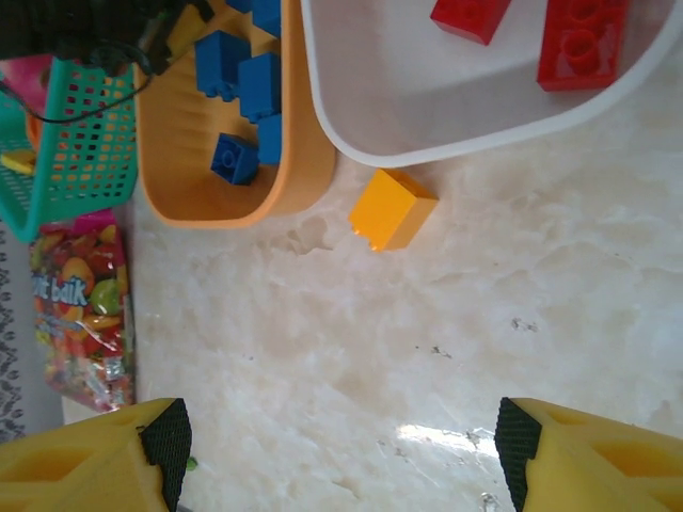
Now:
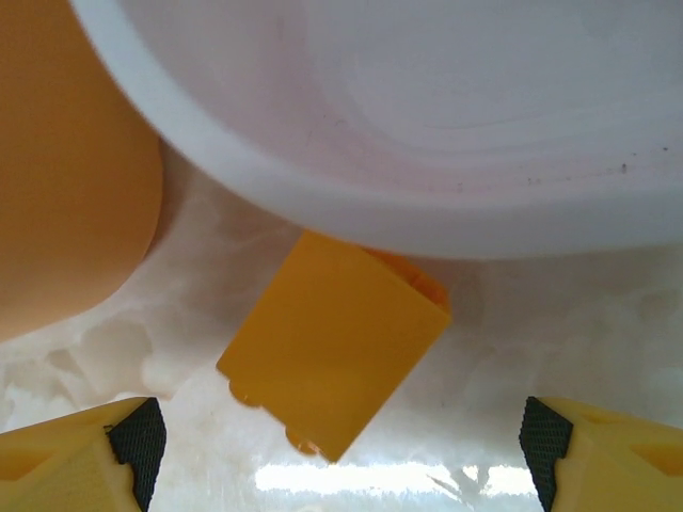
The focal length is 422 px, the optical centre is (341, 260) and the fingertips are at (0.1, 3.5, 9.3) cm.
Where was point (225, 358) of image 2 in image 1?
[352, 215]
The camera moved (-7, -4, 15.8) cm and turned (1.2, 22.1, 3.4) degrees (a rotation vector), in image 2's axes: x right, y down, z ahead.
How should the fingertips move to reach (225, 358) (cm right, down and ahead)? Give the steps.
In image 1: (352, 215)
Lens distortion: small
Without the rotation = (352, 215) rotated by (-1.2, -22.1, -3.4) degrees = (180, 226)
Disparity in y = 226 - 358 = -132 px
Pixels from centre = 226 - 260 = -34 px
Depth = (focal length × move down - pixels from centre × move ahead) / disparity = (422 × (-4) - (-34) × 15.8) / (-132) = (-1688 - (-537.2)) / (-132) = -1150.8 / (-132) = 8.7 cm
Right of the camera = (x - centre x) × depth / focal length = (225 - 341) × 8.7 / 422 = -2.4 cm
Down from the camera = (y - centre y) × depth / focal length = (358 - 260) × 8.7 / 422 = 2.0 cm
Offset = (right, down, depth) - fingertips = (-2.4, 2.0, 8.7) - (0.1, 3.5, 9.3) = (-2.5, -1.5, -0.6) cm
Between the fingers? maybe
